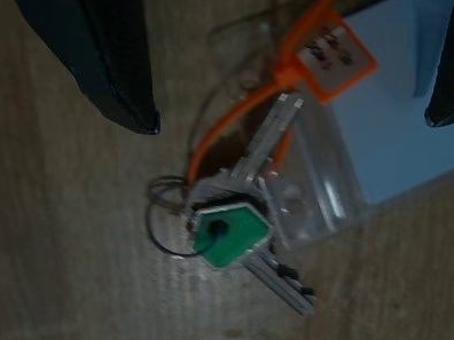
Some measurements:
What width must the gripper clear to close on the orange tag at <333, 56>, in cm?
It measures about 1.7 centimetres.

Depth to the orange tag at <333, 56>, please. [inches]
4.4 inches.

